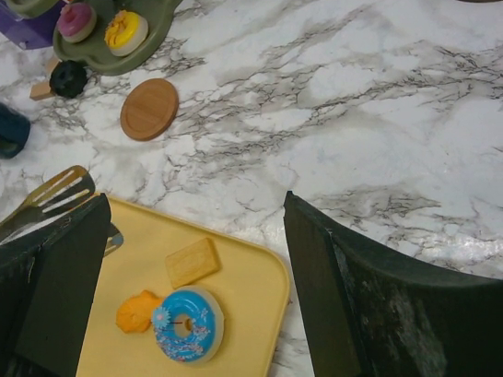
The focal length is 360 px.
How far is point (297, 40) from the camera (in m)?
0.420
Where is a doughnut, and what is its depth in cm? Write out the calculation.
Location: (188, 321)
Endpoints: (153, 324), (223, 324)
Apparent size = 223 - 153 = 70 px
Physical size ≈ 6.6 cm
Distance = focal length * physical size / apparent size = 360 * 6.6 / 70 = 33.9 cm
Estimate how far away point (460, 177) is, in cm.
30.0
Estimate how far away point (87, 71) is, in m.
0.578
